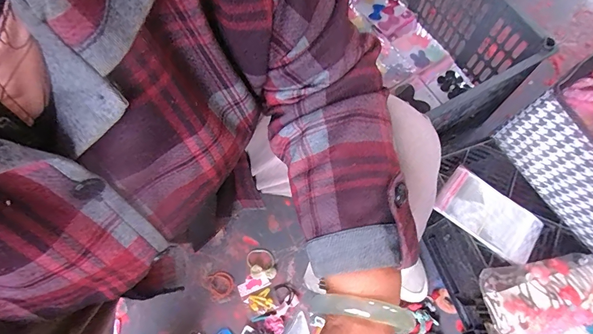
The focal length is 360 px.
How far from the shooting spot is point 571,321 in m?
0.52

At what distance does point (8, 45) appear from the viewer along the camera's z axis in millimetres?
158

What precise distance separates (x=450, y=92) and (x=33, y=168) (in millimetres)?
854

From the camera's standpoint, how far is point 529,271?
54.8 cm

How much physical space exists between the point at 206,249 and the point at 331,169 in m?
0.58

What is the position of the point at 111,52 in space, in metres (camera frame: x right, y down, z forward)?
(-0.086, -0.053, 0.167)

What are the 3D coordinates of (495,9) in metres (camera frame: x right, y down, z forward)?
(0.404, -0.319, 0.731)

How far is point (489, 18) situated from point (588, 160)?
40.7 centimetres

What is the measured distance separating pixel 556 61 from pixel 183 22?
112.0 centimetres

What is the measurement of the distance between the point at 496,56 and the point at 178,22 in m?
0.78

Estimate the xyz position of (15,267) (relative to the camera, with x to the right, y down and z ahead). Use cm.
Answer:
(-15.6, 5.6, 19.9)

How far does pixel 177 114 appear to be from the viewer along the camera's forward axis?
0.750 ft

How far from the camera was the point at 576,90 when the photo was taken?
24.98 inches

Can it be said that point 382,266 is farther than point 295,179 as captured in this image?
No

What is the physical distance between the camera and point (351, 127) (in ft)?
0.93

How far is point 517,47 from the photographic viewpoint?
2.393ft

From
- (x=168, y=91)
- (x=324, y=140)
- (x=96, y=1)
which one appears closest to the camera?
(x=96, y=1)

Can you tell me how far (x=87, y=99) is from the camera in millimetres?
187

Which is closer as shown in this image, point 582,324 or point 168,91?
point 168,91

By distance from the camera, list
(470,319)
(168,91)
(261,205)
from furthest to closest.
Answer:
(470,319)
(261,205)
(168,91)

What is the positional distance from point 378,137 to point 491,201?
1.575 ft

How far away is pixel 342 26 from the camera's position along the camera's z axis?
0.27 meters

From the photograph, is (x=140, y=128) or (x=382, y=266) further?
(x=382, y=266)
